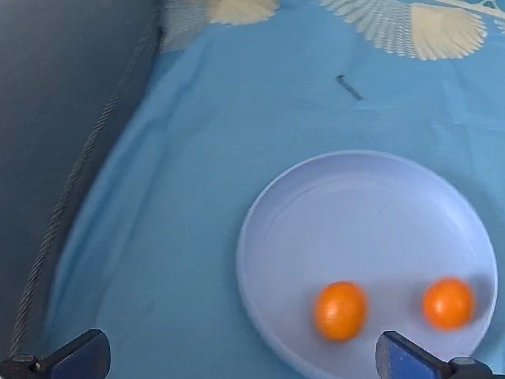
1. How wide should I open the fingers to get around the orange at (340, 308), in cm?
Just about 3.7 centimeters.
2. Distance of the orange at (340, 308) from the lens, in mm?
Depth: 257 millimeters.
